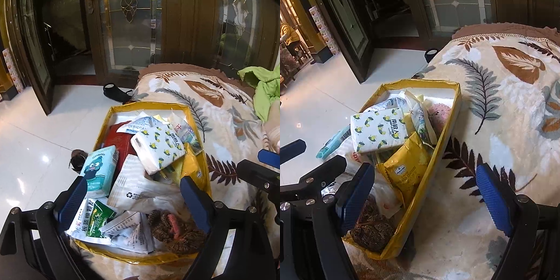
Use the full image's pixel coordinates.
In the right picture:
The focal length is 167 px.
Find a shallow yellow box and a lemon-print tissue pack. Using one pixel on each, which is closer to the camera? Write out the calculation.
Shallow yellow box: pixel (446, 129), depth ≈ 23.7 cm
Lemon-print tissue pack: pixel (380, 129), depth ≈ 21.1 cm
Comparison: 21.1 < 23.7
Answer: lemon-print tissue pack
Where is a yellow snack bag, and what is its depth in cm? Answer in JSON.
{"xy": [408, 167], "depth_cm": 18.9}
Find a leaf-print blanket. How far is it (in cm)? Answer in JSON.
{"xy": [528, 110], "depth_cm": 25.3}
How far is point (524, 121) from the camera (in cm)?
24.5
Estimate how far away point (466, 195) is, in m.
0.212
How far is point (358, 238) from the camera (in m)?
0.146
